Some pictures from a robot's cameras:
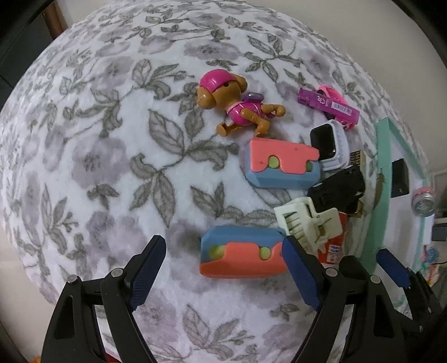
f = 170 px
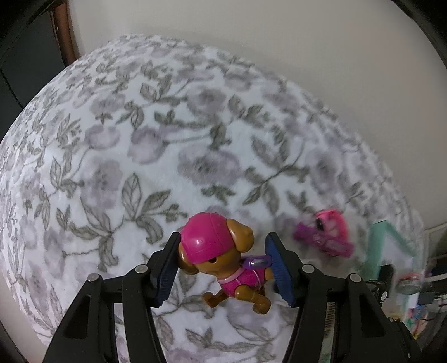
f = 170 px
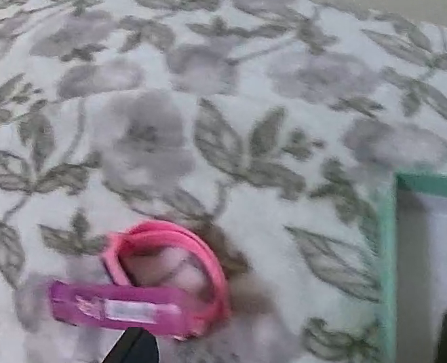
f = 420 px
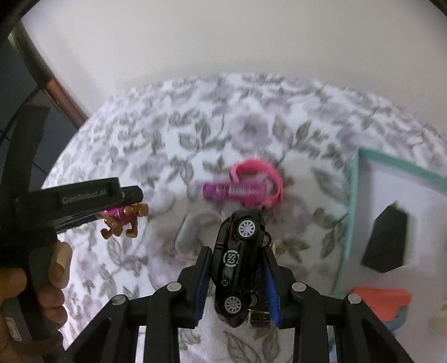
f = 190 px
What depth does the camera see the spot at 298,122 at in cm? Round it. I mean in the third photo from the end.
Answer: 25 cm.
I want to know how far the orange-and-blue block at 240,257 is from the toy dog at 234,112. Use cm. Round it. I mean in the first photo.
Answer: 12 cm.
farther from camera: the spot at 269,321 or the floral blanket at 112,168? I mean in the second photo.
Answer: The floral blanket at 112,168.
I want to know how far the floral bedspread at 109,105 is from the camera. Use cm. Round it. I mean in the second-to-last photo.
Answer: 26 cm.
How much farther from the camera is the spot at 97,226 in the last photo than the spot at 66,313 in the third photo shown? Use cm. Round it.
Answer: 7 cm.
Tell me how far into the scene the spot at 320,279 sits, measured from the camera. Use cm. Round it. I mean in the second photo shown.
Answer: 6 cm.
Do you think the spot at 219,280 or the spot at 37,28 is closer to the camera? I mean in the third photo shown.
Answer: The spot at 219,280.
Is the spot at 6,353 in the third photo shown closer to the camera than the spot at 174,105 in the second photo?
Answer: Yep.
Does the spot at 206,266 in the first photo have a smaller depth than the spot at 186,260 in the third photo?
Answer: Yep.
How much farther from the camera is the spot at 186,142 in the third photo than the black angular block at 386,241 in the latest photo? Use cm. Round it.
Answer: 15 cm.
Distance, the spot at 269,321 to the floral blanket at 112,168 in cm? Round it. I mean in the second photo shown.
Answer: 26 cm.
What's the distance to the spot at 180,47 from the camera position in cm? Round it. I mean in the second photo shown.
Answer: 29 cm.
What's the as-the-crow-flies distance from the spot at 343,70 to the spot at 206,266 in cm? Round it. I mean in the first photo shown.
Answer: 38 cm.
